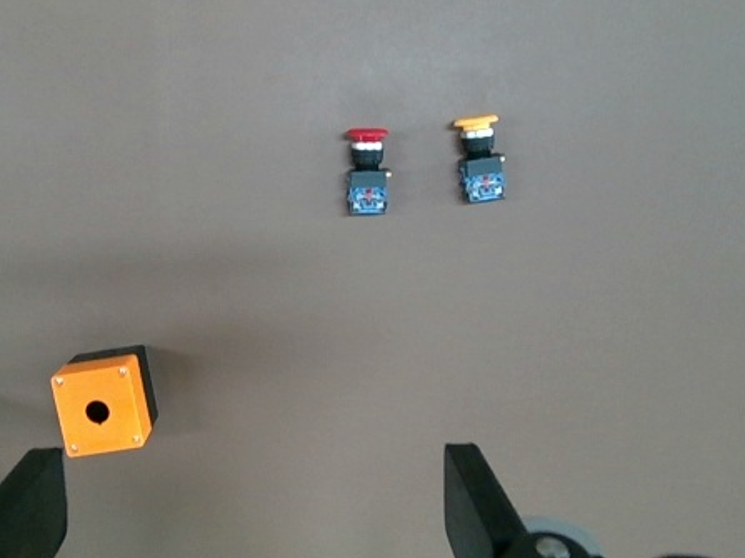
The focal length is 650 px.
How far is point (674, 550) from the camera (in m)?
0.66
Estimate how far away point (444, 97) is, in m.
0.60
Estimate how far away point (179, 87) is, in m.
0.60
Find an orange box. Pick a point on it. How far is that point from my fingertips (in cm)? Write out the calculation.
Where the fingertips would meet: at (254, 457), depth ≈ 16.4 cm
Orange box: at (102, 390), depth ≈ 57.5 cm
Ahead = object depth - fingertip depth = 57.5 - 16.4 = 41.1 cm
Right of the fingertips ≈ -16.3 cm
Down from the fingertips ≈ 9.1 cm
Total distance = √(ahead² + right² + down²) = √(41.1² + (-16.3)² + 9.1²) = 45.1 cm
